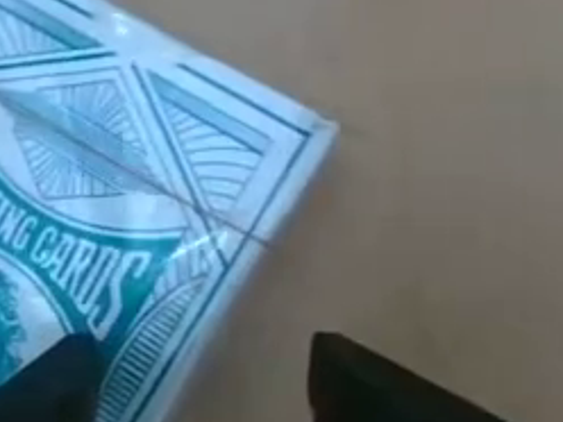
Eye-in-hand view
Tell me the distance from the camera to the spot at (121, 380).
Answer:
It's about 11.0 cm away.
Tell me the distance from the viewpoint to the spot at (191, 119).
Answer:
11.1 cm from the camera.
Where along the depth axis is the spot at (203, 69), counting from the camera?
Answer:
Somewhere near 11.2 cm.
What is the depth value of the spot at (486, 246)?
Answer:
It's 11.7 cm away.
